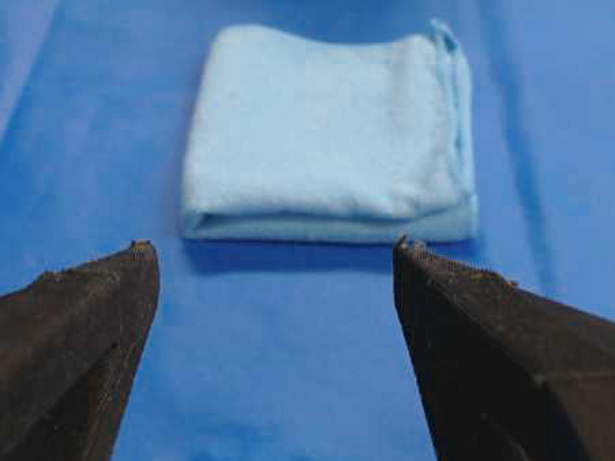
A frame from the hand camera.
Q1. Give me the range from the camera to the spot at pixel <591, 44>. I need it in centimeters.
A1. 52.3 cm

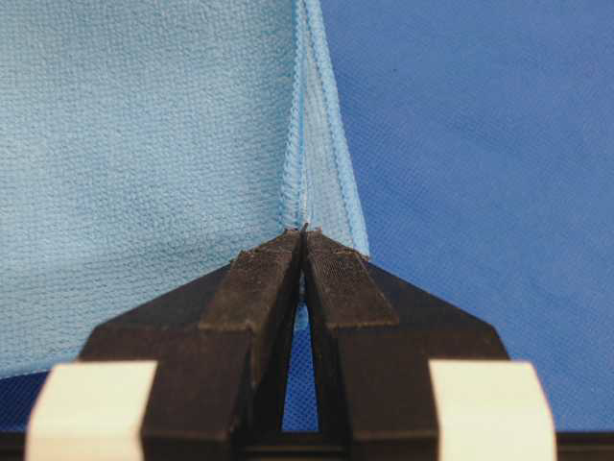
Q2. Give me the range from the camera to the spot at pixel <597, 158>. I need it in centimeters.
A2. 20.3 cm

